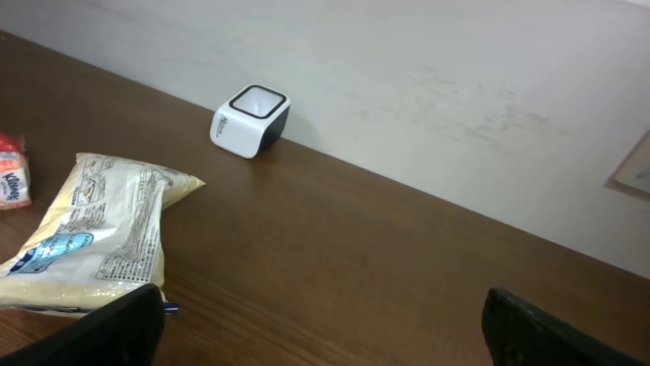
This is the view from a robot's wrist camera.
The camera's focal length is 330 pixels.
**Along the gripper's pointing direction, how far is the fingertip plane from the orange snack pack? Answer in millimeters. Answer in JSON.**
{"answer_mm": 203}

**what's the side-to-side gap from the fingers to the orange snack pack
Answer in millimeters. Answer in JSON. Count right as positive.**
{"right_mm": -291}

